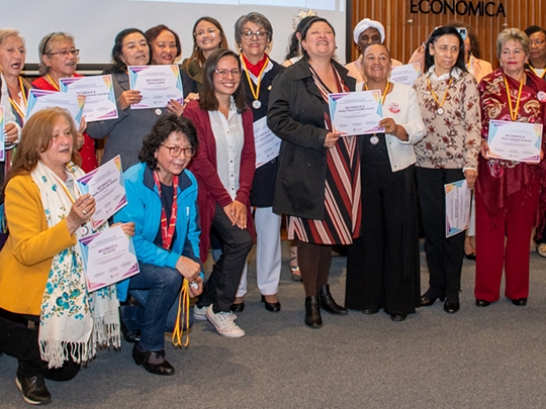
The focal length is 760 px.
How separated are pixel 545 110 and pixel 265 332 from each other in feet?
6.30

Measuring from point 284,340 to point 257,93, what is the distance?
1.38 meters

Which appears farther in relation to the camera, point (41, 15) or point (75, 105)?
point (41, 15)

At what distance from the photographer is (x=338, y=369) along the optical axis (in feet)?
10.7

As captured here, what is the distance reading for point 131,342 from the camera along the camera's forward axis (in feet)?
12.4

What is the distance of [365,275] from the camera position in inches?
161

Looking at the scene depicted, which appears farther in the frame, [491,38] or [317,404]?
[491,38]

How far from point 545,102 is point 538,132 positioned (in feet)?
0.69

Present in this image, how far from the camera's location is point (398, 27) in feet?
21.9

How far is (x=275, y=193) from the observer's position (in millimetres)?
3892

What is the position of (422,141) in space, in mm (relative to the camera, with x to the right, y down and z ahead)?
(811, -342, 4106)

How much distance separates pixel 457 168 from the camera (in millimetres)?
4062

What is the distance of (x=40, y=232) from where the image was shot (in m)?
2.93

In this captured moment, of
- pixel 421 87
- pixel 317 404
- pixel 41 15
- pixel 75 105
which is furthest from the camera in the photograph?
pixel 41 15

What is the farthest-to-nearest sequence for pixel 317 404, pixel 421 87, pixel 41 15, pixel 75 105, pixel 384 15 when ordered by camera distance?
pixel 384 15, pixel 41 15, pixel 421 87, pixel 75 105, pixel 317 404

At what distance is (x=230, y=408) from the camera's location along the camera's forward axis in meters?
2.88

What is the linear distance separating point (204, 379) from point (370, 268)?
124 centimetres

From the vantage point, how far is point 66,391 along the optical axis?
3163mm

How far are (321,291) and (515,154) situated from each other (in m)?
1.29

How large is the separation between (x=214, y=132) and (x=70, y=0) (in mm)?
2278

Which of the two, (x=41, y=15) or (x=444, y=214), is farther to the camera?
(x=41, y=15)

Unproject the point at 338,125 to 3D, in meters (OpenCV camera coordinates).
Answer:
(0.32, -0.38, 3.70)

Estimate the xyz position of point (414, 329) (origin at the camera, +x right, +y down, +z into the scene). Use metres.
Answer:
(0.71, 0.63, 3.82)
